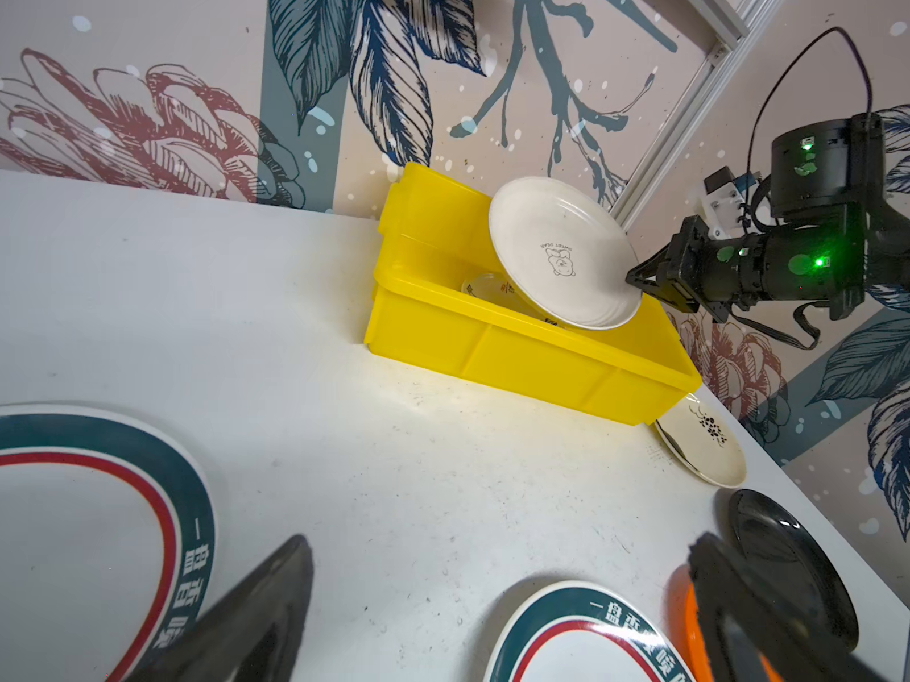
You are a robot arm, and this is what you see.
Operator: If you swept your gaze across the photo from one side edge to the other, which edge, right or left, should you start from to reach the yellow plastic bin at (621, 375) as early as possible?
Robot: right
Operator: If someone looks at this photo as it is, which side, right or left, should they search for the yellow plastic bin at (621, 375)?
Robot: right
